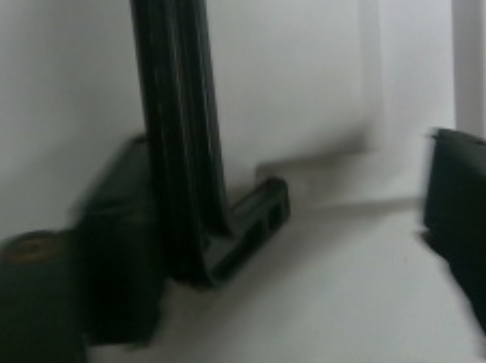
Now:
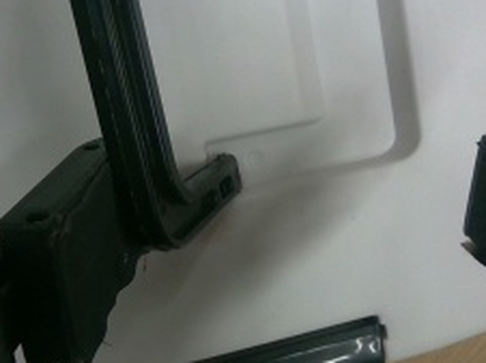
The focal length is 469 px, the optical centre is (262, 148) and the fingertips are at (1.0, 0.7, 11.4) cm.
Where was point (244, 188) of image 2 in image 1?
[292, 218]
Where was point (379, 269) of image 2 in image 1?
[425, 319]
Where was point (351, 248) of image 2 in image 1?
[398, 293]
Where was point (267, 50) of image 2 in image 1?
[333, 67]
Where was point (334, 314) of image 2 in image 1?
out of view
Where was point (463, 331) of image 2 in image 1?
out of view
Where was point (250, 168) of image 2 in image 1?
[301, 196]
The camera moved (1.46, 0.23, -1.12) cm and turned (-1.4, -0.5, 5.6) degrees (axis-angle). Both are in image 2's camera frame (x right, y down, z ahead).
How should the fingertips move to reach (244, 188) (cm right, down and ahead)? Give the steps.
In image 1: (292, 218)
Lens distortion: small
Corrected for the turn = (292, 218) rotated by (1.4, 0.5, -5.6) degrees = (302, 203)
Parallax in x = 302 - 244 = 58 px
Pixels from centre = 302 - 262 = 40 px
Depth = (focal length * move right - pixels from centre * move ahead) / parallax = (469 * 1.46 - 40 * (-1.12)) / 58 = (684.74 - (-44.8)) / 58 = 729.54 / 58 = 12.6 cm
Right of the camera = (x - centre x) * depth / focal length = (244 - 262) * 12.6 / 469 = -0.5 cm
Down from the camera = (y - centre y) * depth / focal length = (188 - 148) * 12.6 / 469 = 1.1 cm
Offset = (right, down, depth) - fingertips = (-0.5, 1.1, 12.6) - (1.0, 0.7, 11.4) = (-1.5, 0.4, 1.2) cm
Between the fingers? maybe
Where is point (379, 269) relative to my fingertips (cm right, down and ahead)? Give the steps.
In image 1: (425, 319)
Lens distortion: small
Corrected for the turn = (425, 319) rotated by (1.4, 0.5, -5.6) degrees = (444, 290)
Parallax in x = 444 - 379 = 65 px
Pixels from centre = 444 - 262 = 182 px
Depth = (focal length * move right - pixels from centre * move ahead) / parallax = (469 * 1.46 - 182 * (-1.12)) / 65 = (684.74 - (-203.84)) / 65 = 888.58 / 65 = 13.7 cm
Right of the camera = (x - centre x) * depth / focal length = (379 - 262) * 13.7 / 469 = 3.4 cm
Down from the camera = (y - centre y) * depth / focal length = (269 - 148) * 13.7 / 469 = 3.5 cm
Offset = (right, down, depth) - fingertips = (3.4, 3.5, 13.7) - (1.0, 0.7, 11.4) = (2.4, 2.8, 2.3) cm
Between the fingers? no
